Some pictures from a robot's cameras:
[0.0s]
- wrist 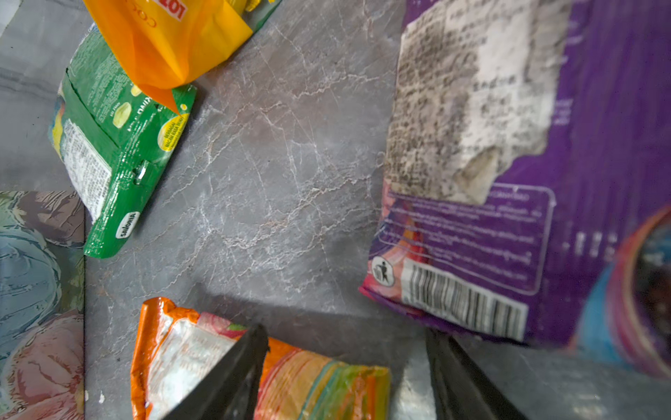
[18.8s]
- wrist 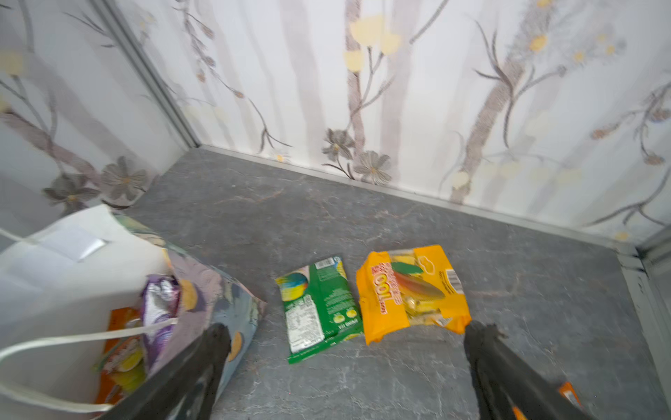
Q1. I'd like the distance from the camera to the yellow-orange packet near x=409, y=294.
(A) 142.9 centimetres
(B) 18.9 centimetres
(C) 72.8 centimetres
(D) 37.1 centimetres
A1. D

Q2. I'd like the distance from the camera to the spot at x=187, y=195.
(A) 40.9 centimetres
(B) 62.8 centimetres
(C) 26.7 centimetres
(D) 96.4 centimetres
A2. B

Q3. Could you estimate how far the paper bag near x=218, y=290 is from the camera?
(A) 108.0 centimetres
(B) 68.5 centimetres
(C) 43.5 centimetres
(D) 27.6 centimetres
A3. D

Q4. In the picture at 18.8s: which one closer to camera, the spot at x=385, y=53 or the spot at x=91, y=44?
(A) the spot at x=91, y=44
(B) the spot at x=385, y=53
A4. B

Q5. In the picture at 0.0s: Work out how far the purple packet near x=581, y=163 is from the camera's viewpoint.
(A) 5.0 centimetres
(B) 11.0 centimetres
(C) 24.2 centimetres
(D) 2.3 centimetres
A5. A

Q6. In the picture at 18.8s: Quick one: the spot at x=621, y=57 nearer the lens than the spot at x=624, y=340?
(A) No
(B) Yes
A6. B

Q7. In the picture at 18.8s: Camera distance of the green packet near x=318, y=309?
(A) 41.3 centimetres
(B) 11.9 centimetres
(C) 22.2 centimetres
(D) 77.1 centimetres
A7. A

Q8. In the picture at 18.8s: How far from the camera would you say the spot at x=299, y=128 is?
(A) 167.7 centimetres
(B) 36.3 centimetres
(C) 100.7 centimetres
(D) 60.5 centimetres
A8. D

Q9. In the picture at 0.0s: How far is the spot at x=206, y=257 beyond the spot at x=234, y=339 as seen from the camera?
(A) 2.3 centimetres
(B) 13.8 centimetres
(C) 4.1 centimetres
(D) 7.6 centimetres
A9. C

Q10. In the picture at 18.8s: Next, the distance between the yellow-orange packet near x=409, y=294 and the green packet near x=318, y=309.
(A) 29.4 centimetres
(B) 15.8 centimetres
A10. B

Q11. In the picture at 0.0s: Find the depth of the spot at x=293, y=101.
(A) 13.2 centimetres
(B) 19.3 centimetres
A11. A

